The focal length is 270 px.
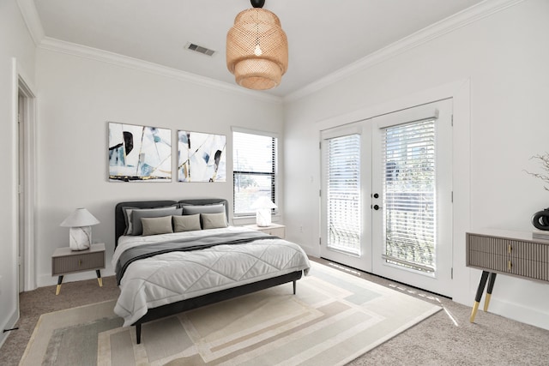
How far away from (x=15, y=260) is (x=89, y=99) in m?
2.12

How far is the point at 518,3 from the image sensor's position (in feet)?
8.20

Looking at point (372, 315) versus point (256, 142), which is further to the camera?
point (256, 142)

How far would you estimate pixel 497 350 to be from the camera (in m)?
2.03

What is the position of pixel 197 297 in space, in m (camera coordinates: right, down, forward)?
(-0.65, 0.97, 2.30)

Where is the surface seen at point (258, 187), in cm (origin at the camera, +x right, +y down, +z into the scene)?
(-30, 8, 516)

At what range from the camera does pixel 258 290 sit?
105 inches

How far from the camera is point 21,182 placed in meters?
3.13

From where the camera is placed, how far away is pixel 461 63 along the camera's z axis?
2.87 meters

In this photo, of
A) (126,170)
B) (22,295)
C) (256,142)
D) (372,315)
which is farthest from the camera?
(256,142)

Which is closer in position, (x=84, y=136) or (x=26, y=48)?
(x=26, y=48)

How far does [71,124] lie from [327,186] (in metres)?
3.67

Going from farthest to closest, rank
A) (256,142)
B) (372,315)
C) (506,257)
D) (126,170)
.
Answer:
(256,142) > (126,170) > (372,315) > (506,257)

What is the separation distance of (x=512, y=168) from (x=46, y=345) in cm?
417

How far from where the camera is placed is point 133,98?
3.89 m

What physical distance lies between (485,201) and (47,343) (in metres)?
4.00

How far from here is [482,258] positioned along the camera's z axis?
229 centimetres

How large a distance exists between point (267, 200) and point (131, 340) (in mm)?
2862

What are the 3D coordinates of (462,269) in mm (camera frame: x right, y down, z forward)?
(1951, 898, 2838)

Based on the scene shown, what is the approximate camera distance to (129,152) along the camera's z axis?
3.83 m

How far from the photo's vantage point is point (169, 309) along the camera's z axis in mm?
2164

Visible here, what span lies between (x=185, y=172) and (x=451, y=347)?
3.79 meters

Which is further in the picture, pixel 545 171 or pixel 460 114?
pixel 460 114
